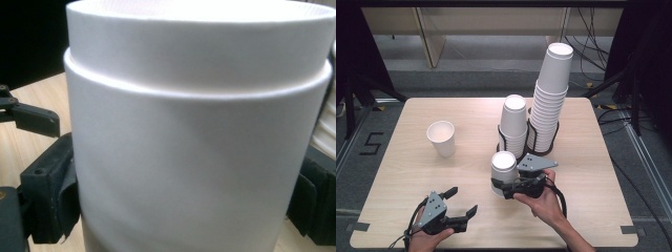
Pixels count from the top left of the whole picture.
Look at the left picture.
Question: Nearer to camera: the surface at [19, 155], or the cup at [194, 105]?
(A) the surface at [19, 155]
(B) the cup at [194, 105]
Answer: B

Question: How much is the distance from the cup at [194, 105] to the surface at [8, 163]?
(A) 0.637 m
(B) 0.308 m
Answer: B

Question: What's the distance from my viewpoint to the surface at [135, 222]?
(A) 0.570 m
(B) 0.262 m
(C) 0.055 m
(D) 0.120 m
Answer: C

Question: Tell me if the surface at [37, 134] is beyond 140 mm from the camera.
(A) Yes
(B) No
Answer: A

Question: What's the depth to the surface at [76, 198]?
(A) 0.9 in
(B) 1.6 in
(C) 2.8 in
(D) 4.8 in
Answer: C

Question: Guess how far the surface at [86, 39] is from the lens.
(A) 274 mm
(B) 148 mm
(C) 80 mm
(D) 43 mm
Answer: D

